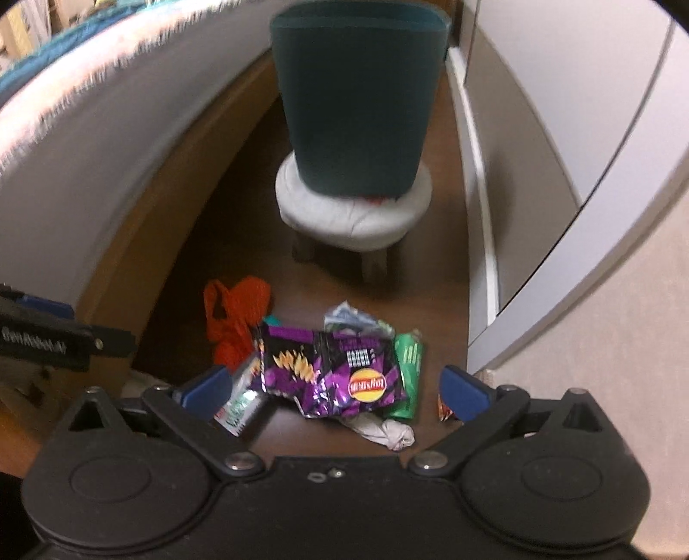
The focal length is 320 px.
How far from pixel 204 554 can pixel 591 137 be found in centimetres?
38.2

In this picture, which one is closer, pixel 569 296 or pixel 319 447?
pixel 569 296

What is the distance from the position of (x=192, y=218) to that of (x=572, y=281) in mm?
535

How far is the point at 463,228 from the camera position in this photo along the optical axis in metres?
0.676

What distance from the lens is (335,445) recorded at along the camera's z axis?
0.475m

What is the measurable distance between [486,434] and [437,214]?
0.690 m

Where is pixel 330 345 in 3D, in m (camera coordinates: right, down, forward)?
(-0.022, 0.076, 0.486)

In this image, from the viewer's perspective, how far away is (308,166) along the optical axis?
44.9cm

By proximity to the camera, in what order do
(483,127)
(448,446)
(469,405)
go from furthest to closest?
(483,127) > (469,405) > (448,446)

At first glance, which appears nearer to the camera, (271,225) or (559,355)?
(559,355)

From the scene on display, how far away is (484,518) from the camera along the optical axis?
0.131 ft

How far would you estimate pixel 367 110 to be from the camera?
0.345m

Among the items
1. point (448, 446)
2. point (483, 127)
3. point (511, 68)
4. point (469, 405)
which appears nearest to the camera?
point (448, 446)

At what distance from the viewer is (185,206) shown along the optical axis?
0.455m

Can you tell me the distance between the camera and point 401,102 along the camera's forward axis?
0.332 metres

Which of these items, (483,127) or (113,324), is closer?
(113,324)

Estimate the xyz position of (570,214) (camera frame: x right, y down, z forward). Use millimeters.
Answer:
(239, -85, 271)

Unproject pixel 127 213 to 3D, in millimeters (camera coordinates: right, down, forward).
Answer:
(-299, -112, 359)

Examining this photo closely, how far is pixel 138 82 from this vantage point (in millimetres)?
290

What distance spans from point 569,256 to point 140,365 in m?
0.713

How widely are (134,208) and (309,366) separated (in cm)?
34.4

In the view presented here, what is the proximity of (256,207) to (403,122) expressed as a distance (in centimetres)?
44.4

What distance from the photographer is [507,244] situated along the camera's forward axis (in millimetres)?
458
